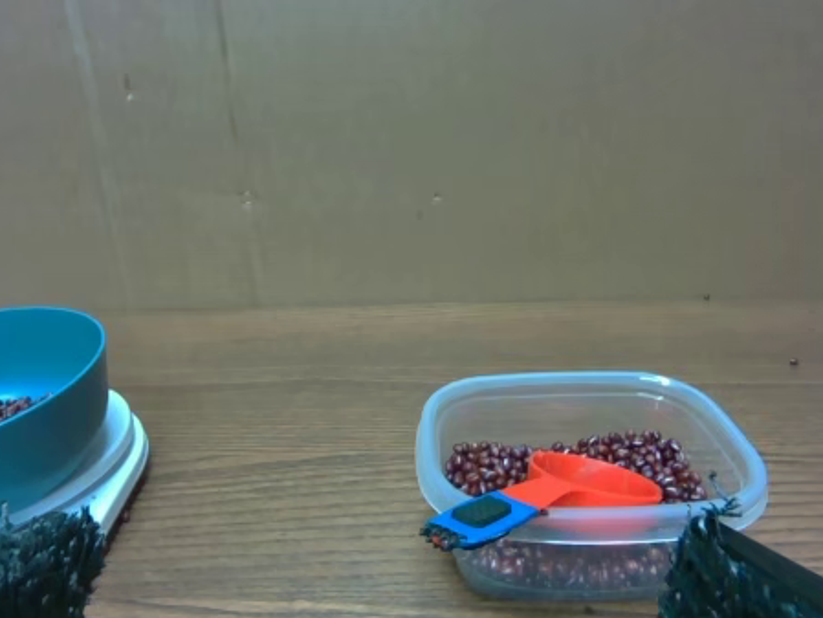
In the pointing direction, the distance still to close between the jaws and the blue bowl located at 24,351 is 282 millimeters.
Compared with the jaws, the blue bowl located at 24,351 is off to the left.
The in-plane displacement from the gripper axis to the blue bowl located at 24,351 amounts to 248 millimeters to the left and 109 millimeters down.
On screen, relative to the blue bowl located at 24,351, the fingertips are lower.
